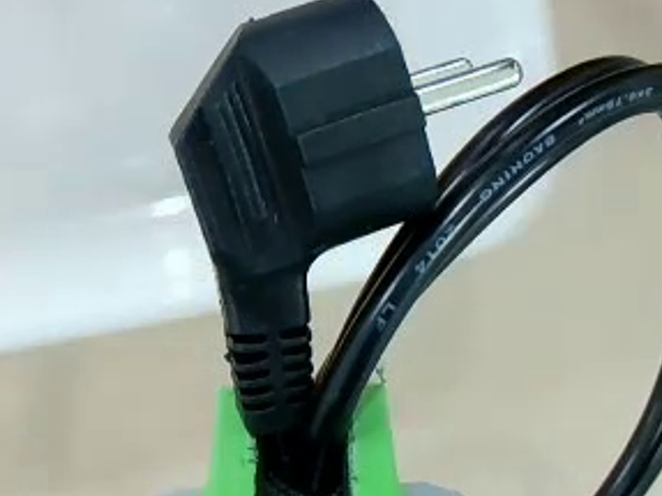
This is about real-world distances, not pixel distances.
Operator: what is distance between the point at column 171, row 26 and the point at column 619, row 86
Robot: 0.236 m.
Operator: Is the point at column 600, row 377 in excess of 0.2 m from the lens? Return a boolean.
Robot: True
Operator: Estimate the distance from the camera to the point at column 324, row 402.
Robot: 0.135 m.
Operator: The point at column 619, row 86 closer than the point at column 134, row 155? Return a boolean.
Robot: True
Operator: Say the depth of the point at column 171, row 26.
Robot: 0.331 m.
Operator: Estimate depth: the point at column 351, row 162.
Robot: 0.117 m.
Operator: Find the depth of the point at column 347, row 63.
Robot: 0.113 m.
